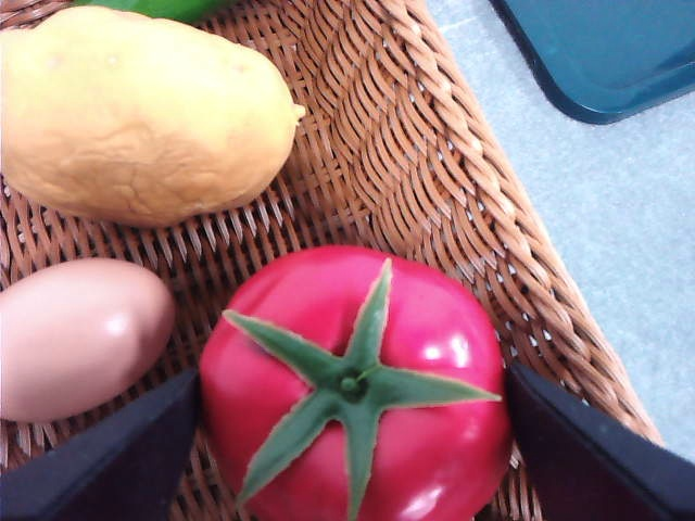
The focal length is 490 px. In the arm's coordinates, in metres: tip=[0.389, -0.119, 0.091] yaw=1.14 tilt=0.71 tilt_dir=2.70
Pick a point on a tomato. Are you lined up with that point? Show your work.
Tomato: pixel (358, 380)
Where the gripper would land if lowered straight down: (359, 379)
Gap right in the picture ≈ 0.000 m
Gap up in the picture ≈ -0.002 m
Picture right, in the arm's axes = (cos(yaw), sin(yaw)) = (cos(1.14), sin(1.14)) = (0.418, 0.909)
Picture up, in the arm's axes = (-sin(yaw), cos(yaw)) = (-0.909, 0.418)
Move = gap right × picture right + gap up × picture up = 0.000 × (0.418, 0.909) + (-0.002) × (-0.909, 0.418) = (0.002, -0.001) m
Target = tip + move = (0.389, -0.119) + (0.002, -0.001) = (0.391, -0.120) m
Length of the move = √(0.002² + (-0.001)²) = 0.002 m
Lined up (within 0.02 m)? 0.002 < 0.02, so yes
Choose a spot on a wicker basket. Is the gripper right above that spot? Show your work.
Wicker basket: pixel (433, 163)
Where the gripper would land if lowered straight down: (359, 379)
Gap right in the picture ≈ 0.023 m
Gap up in the picture ≈ 0.067 m
Picture right, in the arm's axes = (cos(yaw), sin(yaw)) = (cos(1.14), sin(1.14)) = (0.418, 0.909)
Picture up, in the arm's axes = (-sin(yaw), cos(yaw)) = (-0.909, 0.418)
Move = gap right × picture right + gap up × picture up = 0.023 × (0.418, 0.909) + 0.067 × (-0.909, 0.418) = (-0.051, 0.049) m
Target = tip + move = (0.389, -0.119) + (-0.051, 0.049) = (0.338, -0.070) m
Length of the move = √((-0.051)² + 0.049²) = 0.071 m
Lined up (within 0.02 m)? 0.071 ≥ 0.02, so no
